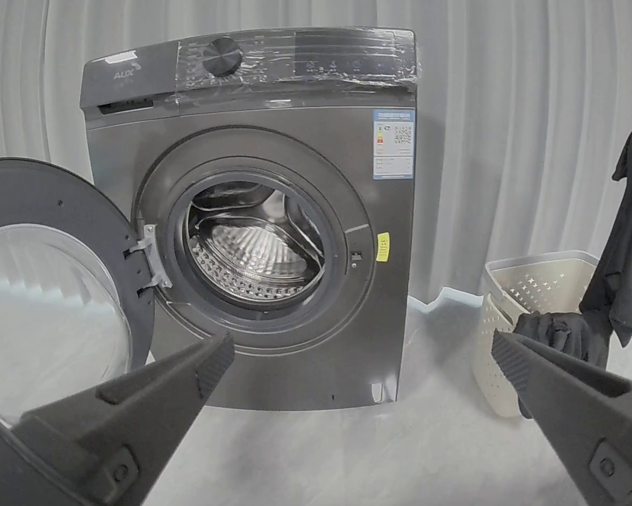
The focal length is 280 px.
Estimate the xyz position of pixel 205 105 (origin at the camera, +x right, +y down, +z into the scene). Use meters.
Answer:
(-0.179, -0.220, 0.378)

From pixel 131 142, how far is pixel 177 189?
0.389 feet

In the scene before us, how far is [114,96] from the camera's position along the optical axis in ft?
1.201

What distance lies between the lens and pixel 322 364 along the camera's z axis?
617 mm

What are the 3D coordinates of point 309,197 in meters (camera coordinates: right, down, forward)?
(-0.012, -0.091, 0.449)

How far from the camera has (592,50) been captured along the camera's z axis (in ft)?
1.698

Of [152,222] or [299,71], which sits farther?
[152,222]

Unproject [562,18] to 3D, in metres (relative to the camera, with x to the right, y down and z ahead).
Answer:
(0.865, -0.800, 0.492)

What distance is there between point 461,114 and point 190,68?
2.659 feet

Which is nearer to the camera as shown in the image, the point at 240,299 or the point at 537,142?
the point at 240,299

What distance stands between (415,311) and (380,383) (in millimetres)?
482

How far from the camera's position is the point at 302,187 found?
44.7cm

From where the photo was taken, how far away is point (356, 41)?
0.327 meters

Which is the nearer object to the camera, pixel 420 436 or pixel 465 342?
pixel 420 436

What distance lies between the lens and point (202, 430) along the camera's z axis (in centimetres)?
66.9

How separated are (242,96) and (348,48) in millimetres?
177

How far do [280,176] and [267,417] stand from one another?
0.633 metres

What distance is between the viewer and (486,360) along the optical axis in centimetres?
63.8

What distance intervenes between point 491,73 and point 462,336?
3.015ft

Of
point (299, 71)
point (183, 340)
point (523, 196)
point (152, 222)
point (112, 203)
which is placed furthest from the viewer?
point (523, 196)

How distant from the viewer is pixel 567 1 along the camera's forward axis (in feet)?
1.483

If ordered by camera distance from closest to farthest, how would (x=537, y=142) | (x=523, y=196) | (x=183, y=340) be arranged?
(x=183, y=340) → (x=537, y=142) → (x=523, y=196)

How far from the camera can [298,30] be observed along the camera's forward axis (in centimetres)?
32.7
